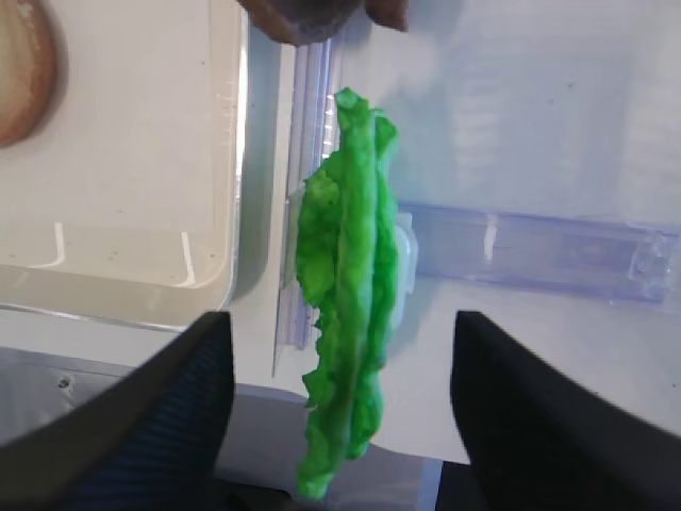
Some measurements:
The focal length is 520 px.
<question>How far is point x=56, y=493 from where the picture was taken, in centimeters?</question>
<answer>5.3</answer>
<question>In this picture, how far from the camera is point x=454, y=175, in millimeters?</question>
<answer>225</answer>
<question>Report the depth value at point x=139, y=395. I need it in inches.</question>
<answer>3.2</answer>
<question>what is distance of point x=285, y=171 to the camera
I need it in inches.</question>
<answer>9.2</answer>
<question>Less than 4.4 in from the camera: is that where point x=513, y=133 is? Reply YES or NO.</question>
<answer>NO.</answer>
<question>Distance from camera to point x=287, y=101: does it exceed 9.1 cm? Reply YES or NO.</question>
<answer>YES.</answer>
